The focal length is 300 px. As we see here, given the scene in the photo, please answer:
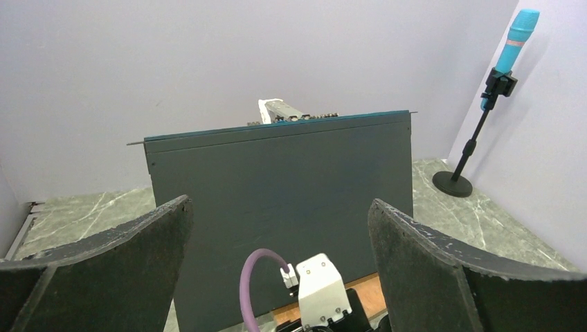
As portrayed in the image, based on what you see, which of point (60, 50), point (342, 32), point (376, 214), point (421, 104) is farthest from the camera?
point (421, 104)

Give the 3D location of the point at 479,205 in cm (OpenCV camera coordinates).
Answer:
(50.7, 10.1, 80.5)

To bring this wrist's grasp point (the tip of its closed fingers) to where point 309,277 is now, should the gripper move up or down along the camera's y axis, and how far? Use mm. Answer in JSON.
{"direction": "down", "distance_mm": 106}

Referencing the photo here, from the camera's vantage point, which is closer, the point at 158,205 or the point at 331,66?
the point at 158,205

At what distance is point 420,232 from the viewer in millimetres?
99

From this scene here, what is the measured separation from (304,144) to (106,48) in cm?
42.6

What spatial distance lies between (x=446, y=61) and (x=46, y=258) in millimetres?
921

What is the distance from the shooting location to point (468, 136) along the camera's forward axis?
92.9 cm

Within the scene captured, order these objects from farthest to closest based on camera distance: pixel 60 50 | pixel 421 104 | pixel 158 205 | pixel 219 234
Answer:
1. pixel 421 104
2. pixel 60 50
3. pixel 219 234
4. pixel 158 205

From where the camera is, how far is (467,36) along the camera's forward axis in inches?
30.46

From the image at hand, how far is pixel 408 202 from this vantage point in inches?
22.27

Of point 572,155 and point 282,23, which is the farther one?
point 572,155

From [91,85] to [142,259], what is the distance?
2.066 ft

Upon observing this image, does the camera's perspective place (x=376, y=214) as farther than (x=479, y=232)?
No

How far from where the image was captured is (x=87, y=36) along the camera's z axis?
540 mm

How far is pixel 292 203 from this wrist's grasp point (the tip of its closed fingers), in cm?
31.8

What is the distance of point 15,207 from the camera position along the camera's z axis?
24.76 inches

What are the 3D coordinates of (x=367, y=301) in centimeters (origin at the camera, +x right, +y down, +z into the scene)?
(13.0, 23.5, 52.1)

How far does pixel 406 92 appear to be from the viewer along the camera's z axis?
81.7 cm

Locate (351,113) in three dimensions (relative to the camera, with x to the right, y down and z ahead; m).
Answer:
(0.159, -0.147, 0.801)

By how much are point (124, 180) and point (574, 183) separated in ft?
3.451

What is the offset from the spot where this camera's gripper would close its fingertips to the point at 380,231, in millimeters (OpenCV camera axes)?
(45, 11, -17)

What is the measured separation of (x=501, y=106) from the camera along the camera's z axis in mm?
820

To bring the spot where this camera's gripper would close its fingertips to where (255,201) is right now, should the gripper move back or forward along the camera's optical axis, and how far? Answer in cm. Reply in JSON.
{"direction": "forward", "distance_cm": 29.0}

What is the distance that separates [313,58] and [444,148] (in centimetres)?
57.7

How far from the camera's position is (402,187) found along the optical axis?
55.5 centimetres

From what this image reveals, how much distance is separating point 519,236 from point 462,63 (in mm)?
473
